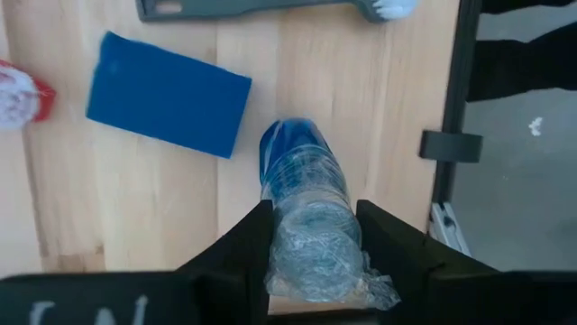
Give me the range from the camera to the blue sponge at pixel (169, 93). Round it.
About 21 cm.

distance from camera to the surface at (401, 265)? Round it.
Its depth is about 7 cm.

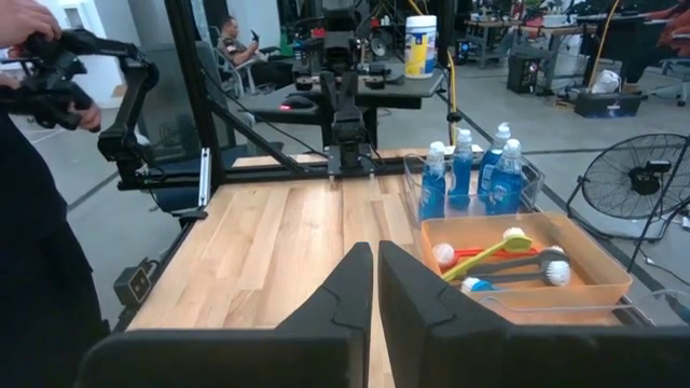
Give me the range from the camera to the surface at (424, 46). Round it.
About 126 cm.

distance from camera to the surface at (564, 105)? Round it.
Its depth is about 424 cm.

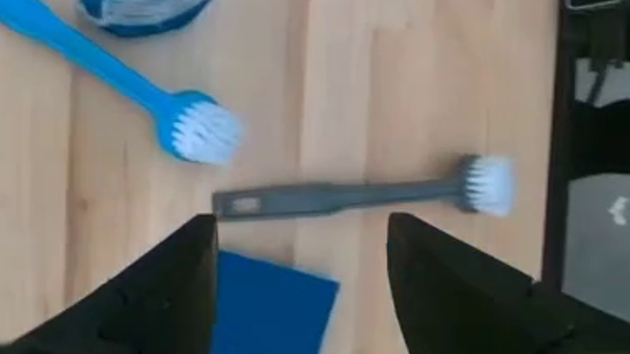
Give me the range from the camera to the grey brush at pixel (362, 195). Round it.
About 35 cm.

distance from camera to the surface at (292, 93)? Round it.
Its depth is about 34 cm.

